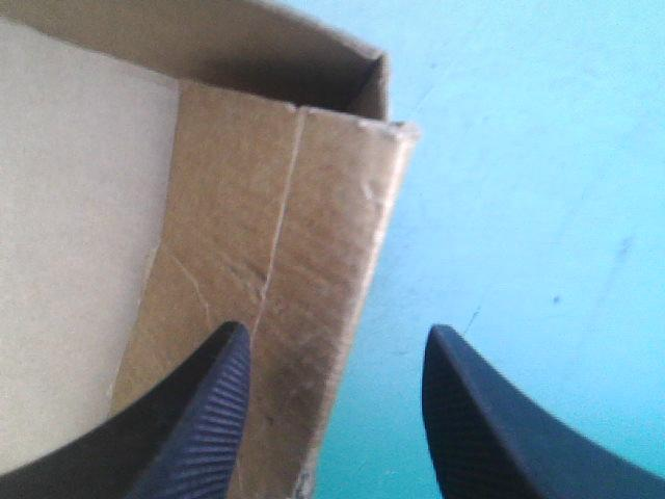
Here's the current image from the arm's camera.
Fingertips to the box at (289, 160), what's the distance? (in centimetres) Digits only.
5.0
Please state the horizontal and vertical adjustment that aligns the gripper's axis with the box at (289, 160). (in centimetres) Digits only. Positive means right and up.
[-1.2, 4.3]
